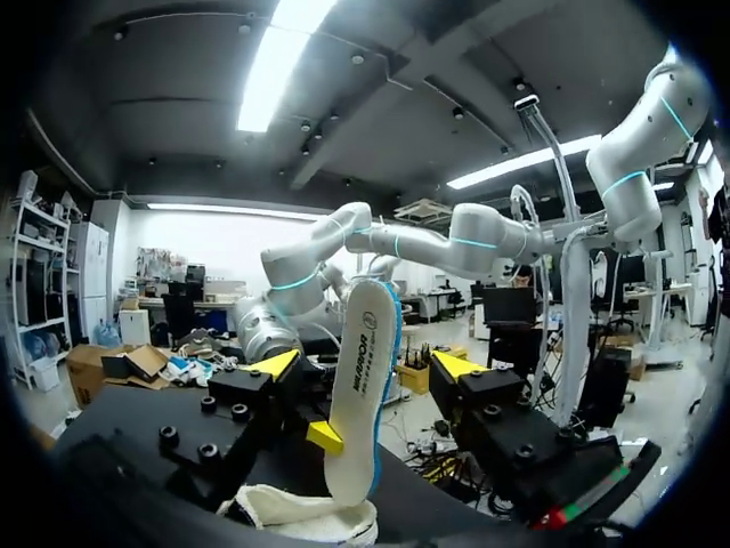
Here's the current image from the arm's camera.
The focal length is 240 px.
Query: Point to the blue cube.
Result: No blue cube in this image.
